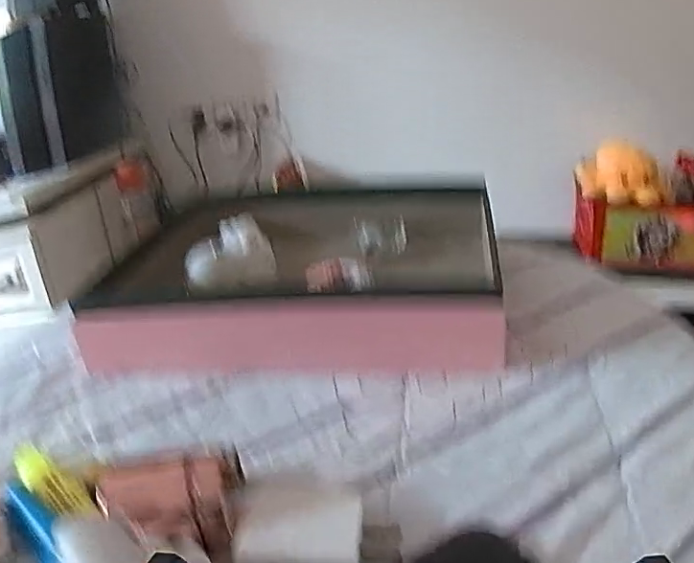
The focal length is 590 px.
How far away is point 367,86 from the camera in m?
1.39

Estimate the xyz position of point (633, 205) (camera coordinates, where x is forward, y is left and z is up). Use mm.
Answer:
(1171, -607, 187)

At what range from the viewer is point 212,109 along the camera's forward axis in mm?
1464

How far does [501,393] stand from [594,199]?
1009mm

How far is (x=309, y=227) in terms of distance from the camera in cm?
56.0

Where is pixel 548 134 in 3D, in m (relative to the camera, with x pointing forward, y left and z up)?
(1.353, -0.474, 0.373)

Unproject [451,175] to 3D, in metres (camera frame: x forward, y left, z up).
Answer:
(1.436, -0.250, 0.267)

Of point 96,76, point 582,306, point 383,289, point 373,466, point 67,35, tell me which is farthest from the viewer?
point 96,76

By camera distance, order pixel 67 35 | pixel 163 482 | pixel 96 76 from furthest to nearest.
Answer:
pixel 96 76, pixel 67 35, pixel 163 482

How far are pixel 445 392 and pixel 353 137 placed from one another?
1.19 m

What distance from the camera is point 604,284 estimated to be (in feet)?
1.42

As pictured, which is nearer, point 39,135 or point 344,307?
point 344,307

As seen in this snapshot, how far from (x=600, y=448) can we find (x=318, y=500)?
140 mm

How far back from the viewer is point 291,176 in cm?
142.3

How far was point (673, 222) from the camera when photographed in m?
1.17

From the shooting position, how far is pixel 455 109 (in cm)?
137.0

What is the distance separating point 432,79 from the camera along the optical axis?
1.35 meters

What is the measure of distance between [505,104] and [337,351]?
1.17m

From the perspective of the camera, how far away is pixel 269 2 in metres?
1.34

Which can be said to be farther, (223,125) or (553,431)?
(223,125)

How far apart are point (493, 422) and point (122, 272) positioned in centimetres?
29.5

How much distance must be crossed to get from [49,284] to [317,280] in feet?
3.01

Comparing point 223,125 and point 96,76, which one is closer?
point 96,76
